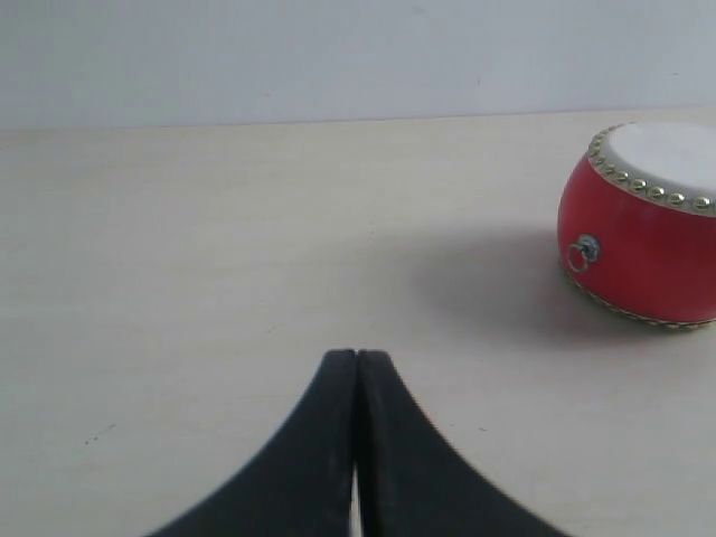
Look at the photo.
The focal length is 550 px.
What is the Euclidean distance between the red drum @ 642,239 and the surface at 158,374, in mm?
roughly 298 mm
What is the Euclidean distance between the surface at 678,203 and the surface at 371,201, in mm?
roughly 253 mm
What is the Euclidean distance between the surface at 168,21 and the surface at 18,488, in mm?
roughly 466 mm
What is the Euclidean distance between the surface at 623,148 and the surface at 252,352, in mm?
roughly 270 mm
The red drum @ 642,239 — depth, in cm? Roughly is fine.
roughly 32 cm
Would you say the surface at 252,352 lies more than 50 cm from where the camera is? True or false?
false
